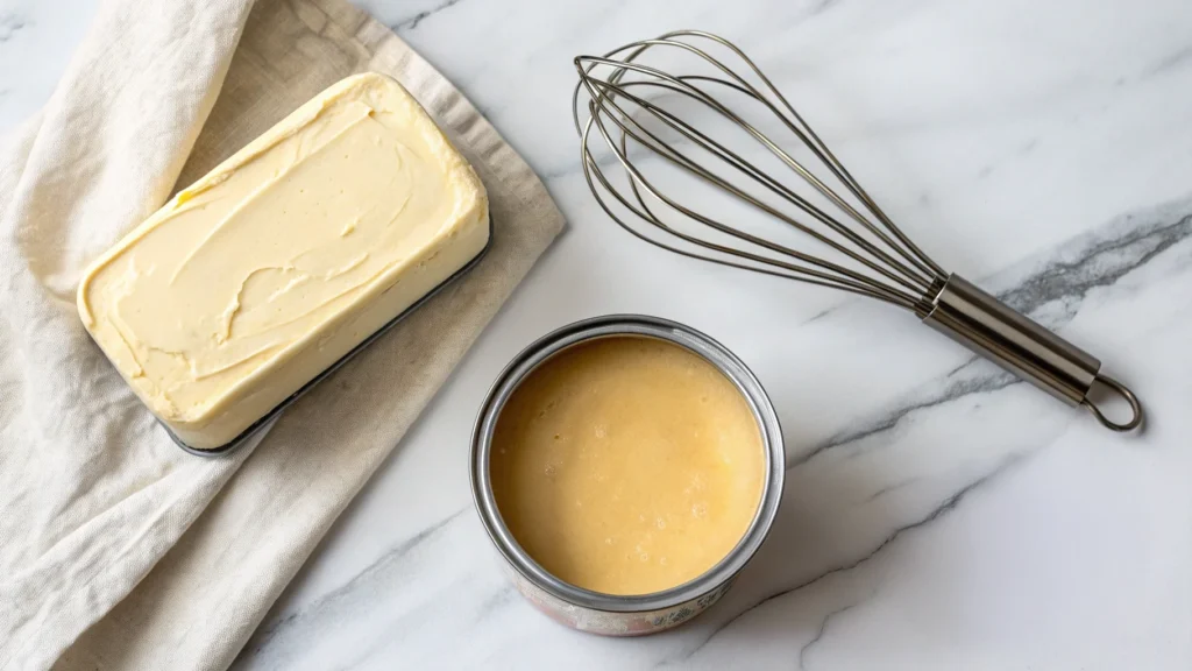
The actual distance between point <110, 426> and the opened condensed milk can at <626, 485> is close to 14cm.
The distance between the lens and point <858, 449> is 45cm.
The z-distance from the camera to the opened condensed milk can at <626, 485> is 40cm.
Along the camera's viewing axis, the metal can at <611, 605> is 38cm out.
distance from point <858, 449> to the rectangular metal tray at <330, 369> is roughly 15cm
